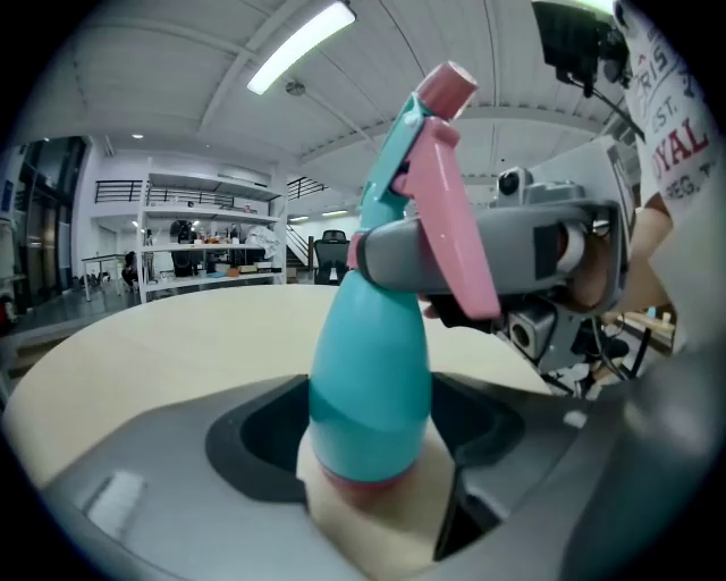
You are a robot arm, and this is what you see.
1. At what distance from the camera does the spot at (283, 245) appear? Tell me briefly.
That's 2.50 metres.
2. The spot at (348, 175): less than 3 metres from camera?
No
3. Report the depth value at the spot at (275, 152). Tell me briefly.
The camera is 2.32 metres from the spot at (275, 152).
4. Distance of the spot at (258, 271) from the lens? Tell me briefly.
Approximately 2.18 metres.
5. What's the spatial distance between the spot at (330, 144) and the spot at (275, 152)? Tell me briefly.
Straight line: 1.01 metres.
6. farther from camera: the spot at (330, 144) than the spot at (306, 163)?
No
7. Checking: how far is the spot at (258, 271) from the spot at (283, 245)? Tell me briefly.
The distance is about 0.59 metres.
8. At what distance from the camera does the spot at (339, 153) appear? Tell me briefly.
The depth is 2.63 metres.
